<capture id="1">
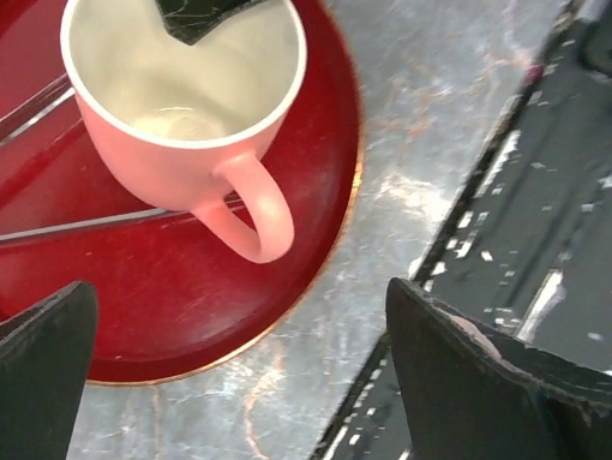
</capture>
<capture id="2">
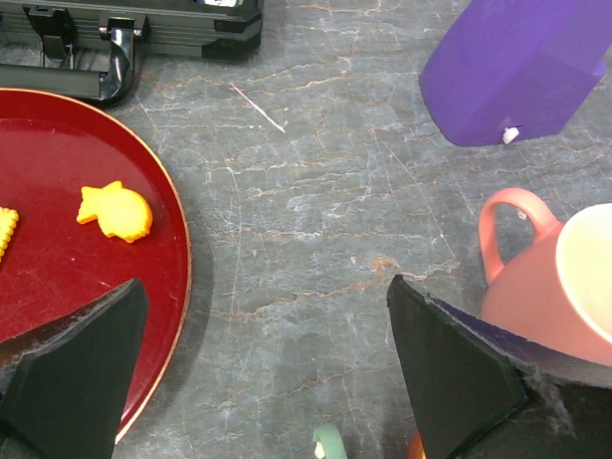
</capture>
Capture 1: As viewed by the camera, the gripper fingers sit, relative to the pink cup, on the right.
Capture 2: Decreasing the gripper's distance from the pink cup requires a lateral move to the right.
